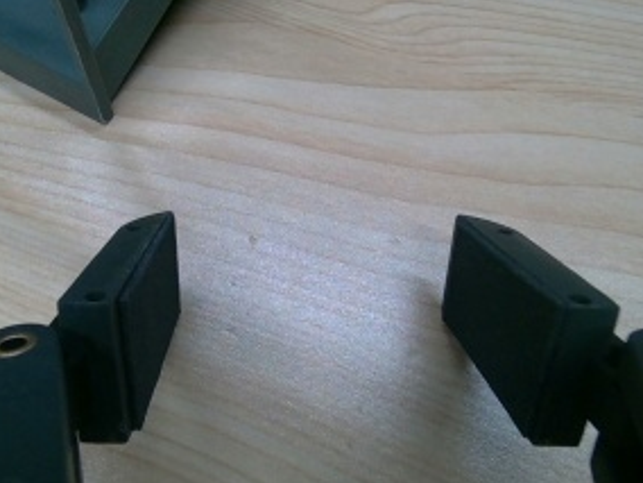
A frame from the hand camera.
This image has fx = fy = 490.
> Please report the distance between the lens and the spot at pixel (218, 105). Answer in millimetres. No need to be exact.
131 millimetres
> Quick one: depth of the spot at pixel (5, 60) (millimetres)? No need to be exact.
124 millimetres
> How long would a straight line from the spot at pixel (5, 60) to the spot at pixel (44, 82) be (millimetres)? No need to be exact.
14 millimetres
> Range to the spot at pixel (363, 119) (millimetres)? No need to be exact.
134 millimetres
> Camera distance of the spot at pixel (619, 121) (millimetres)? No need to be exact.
142 millimetres
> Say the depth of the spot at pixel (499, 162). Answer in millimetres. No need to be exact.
131 millimetres
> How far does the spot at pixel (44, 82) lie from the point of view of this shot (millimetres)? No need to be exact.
122 millimetres
